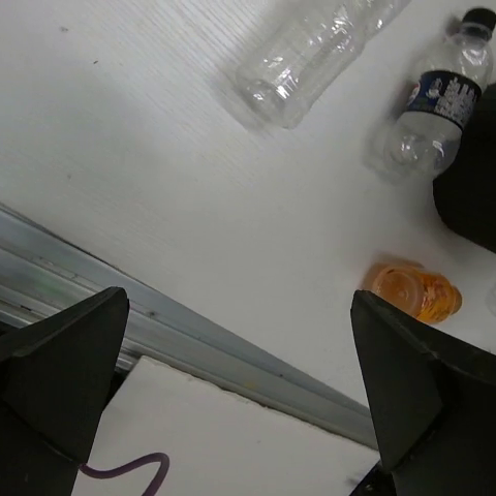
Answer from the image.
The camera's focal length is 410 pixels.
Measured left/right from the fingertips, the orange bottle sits 17 cm to the right.
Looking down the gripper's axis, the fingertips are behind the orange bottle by 14 cm.
